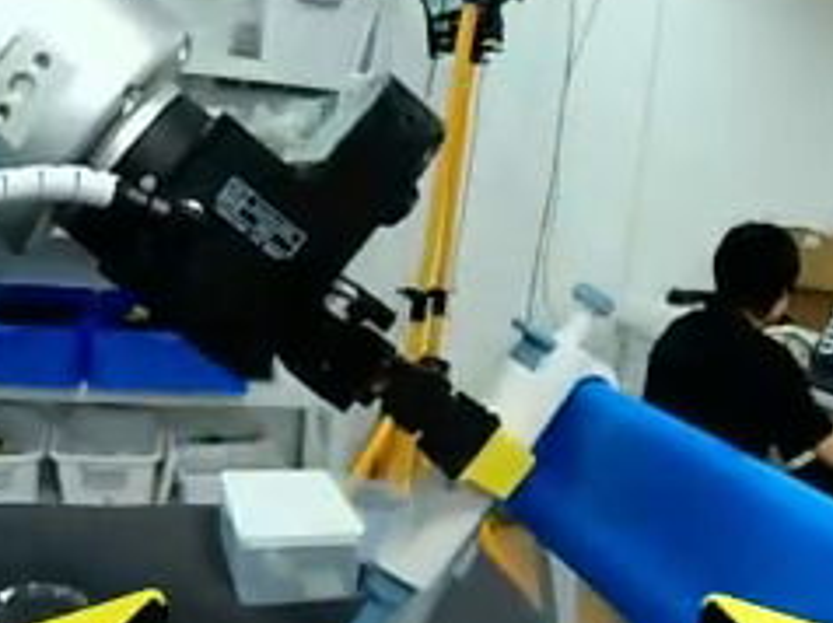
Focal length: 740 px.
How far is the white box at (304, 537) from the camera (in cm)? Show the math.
Actual size ≈ 10.9 cm
Opposite edges: (222, 537), (358, 537)
Size in pixels = 358 - 222 = 136 px
Depth = focal length · actual size / size in pixels = 740 · 10.9 / 136 = 59.3 cm
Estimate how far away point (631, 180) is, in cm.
279.1
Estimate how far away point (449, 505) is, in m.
0.299
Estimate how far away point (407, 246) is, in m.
2.503
